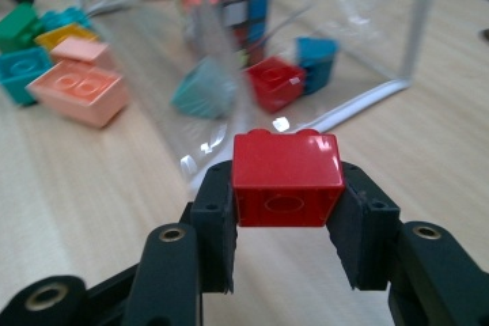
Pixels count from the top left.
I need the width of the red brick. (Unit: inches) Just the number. 1.2
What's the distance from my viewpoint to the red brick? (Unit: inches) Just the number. 3.3
